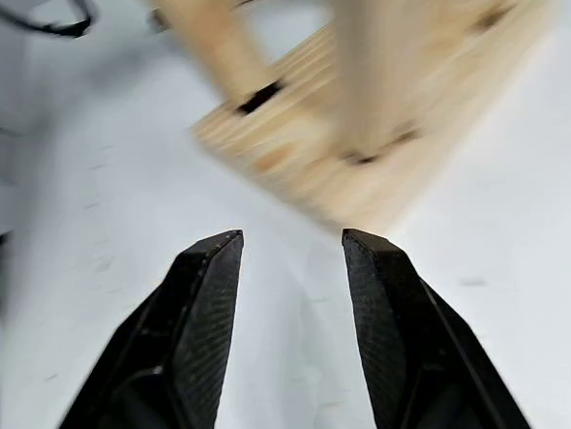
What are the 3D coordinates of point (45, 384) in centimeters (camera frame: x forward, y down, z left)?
(14.3, 8.5, 12.0)

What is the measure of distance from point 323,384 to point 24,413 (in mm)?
145

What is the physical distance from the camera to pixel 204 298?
2.55 inches

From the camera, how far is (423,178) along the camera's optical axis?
16.2 centimetres

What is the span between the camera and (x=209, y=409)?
0.215 ft

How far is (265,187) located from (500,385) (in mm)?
151

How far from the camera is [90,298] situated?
0.170 metres

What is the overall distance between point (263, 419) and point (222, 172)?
14.7cm

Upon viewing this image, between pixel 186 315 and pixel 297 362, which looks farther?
pixel 297 362

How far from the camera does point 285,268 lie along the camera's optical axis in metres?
0.149

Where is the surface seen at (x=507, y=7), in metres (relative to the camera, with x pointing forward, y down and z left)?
(0.222, -0.155, -0.166)

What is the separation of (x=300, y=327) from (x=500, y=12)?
0.267m

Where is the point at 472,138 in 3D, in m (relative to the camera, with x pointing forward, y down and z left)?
(0.176, -0.044, -0.110)

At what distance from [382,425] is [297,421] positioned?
0.059m

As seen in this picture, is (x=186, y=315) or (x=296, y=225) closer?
(x=186, y=315)

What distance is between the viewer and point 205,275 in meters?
0.067

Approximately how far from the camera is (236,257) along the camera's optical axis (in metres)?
0.093

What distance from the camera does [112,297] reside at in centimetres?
16.7

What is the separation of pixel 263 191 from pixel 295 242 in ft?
0.146

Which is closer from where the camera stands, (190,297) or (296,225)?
(190,297)

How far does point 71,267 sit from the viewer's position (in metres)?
0.187
